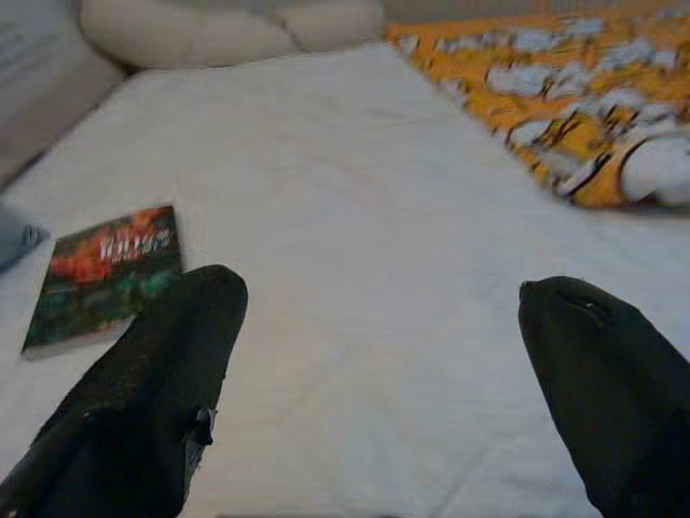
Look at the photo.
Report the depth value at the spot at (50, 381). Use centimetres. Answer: about 37 centimetres
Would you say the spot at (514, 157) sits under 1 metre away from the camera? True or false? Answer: true
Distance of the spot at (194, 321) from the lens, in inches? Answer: about 3 inches
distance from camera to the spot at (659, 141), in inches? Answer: about 18 inches
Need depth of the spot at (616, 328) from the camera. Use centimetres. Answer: about 7 centimetres
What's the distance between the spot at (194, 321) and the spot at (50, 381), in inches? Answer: about 15 inches
